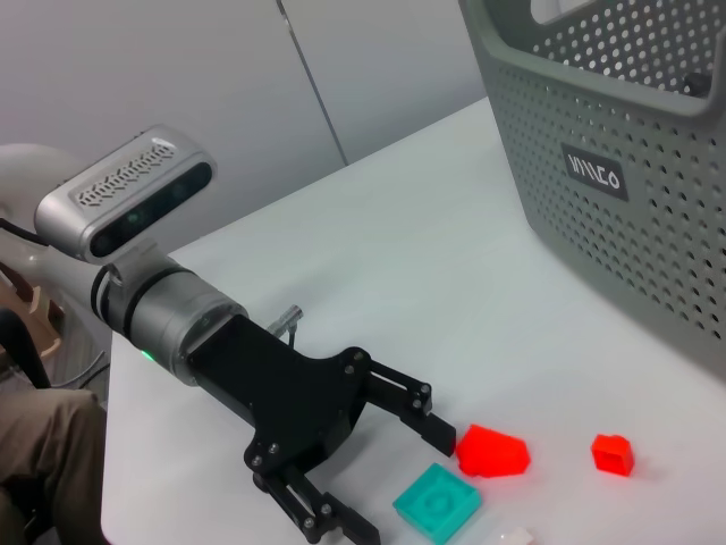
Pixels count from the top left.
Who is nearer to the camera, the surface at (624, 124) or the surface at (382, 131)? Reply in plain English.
The surface at (624, 124), by the look of it.
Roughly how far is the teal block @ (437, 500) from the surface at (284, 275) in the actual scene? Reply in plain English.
Close to 331 mm.
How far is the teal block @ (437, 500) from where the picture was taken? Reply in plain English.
Depth: 351 mm.
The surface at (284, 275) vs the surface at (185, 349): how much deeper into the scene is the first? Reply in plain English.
247 mm farther.
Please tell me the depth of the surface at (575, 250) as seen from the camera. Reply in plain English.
Roughly 442 mm from the viewpoint.
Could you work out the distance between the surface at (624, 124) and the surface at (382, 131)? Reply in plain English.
~582 mm
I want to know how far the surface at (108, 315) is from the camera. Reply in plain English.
Its depth is about 419 mm.
